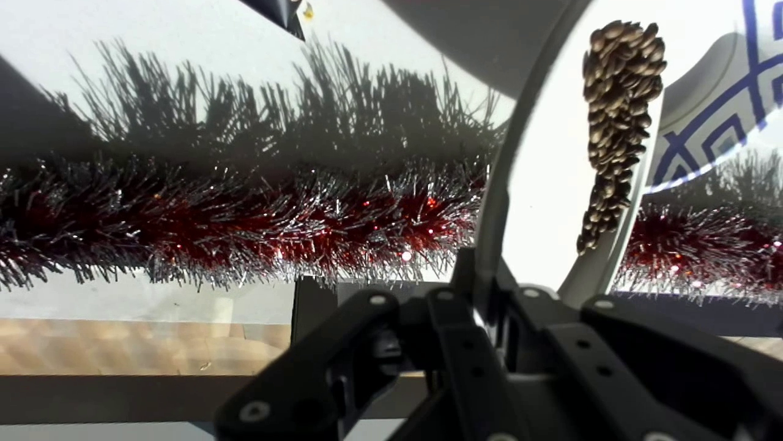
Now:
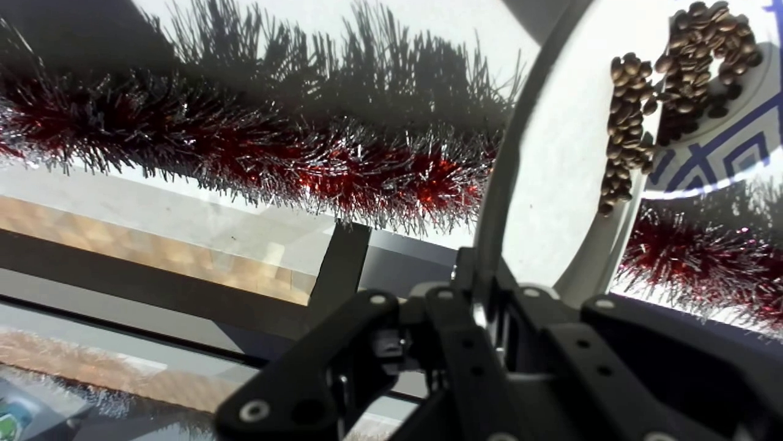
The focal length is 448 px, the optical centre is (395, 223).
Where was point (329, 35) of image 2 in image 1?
[279, 84]
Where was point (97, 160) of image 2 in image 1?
[12, 274]
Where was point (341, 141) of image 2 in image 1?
[314, 198]
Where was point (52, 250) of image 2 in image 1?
out of view
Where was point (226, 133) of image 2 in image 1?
[174, 213]
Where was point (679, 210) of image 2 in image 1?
[661, 201]
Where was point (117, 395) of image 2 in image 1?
out of view
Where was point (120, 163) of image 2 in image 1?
[43, 270]
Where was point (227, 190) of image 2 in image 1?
[187, 276]
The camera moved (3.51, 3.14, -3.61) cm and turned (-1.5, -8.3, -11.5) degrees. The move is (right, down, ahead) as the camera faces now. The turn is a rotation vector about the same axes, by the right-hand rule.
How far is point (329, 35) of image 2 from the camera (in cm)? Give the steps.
Same point in image 1: (279, 84)
Lens distortion: small
Without the rotation = (279, 84) rotated by (1.5, 8.3, 11.5) degrees = (376, 61)
Shift in x = 376 - 329 = 47 px
Pixels from centre = 376 - 395 = -19 px
Depth = (focal length * move right - pixels from centre * move ahead) / shift = (448 * 3.51 - (-19) * (-3.61)) / 47 = (1572.48 - 68.59) / 47 = 1503.89 / 47 = 32.0 cm
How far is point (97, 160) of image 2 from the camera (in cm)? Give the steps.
Same point in image 1: (12, 274)
Lens distortion: small
Without the rotation = (12, 274) rotated by (1.5, 8.3, 11.5) degrees = (111, 194)
Shift in y = 194 - 160 = 34 px
Pixels from centre = 194 - 223 = -29 px
Depth = (focal length * move down - pixels from centre * move ahead) / shift = (448 * 3.14 - (-29) * (-3.61)) / 34 = (1406.72 - 104.69) / 34 = 1302.03 / 34 = 38.3 cm
